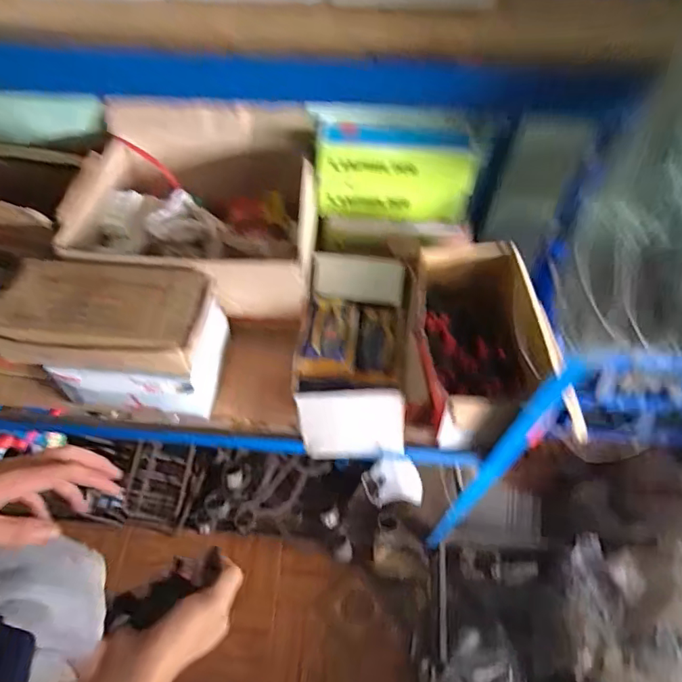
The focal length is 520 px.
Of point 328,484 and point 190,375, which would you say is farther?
point 328,484

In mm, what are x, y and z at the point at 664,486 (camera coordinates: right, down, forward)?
(826, 370, 1323)

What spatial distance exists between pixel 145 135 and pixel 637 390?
1.05m

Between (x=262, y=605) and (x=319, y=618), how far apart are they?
0.477 feet

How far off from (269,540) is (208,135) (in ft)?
3.23

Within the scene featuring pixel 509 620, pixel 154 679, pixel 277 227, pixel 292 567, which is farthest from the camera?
pixel 292 567

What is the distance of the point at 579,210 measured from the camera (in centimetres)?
31.8

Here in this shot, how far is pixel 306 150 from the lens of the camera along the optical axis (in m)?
0.85

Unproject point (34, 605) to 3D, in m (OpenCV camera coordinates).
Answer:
(-0.329, 0.283, 0.556)

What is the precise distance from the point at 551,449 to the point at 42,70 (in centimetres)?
145.7

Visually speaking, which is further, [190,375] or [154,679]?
[190,375]

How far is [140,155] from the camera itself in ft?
2.92

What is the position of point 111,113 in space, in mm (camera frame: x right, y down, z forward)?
(-409, -407, 926)

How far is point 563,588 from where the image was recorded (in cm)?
108.1

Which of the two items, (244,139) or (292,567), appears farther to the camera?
(292,567)

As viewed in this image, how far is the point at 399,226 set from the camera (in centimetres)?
89.1

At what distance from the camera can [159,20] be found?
331 mm

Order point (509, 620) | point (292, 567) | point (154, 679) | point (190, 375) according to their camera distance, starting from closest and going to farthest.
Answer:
point (154, 679) → point (190, 375) → point (509, 620) → point (292, 567)

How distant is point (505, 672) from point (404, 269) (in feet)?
2.73

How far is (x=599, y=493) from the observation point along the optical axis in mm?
1360

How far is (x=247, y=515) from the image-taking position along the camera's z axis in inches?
46.27

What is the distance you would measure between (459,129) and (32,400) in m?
0.76

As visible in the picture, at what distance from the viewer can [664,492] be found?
1322 millimetres
